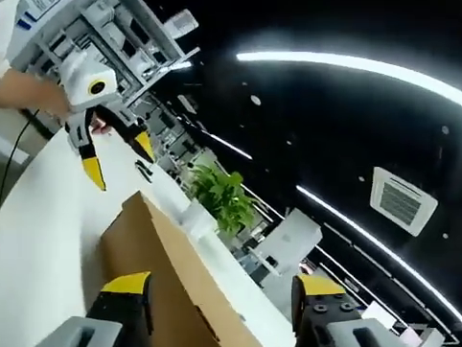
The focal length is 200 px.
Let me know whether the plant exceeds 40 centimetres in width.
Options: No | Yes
No
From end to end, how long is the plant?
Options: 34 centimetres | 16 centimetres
34 centimetres
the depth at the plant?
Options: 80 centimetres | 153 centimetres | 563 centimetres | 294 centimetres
80 centimetres
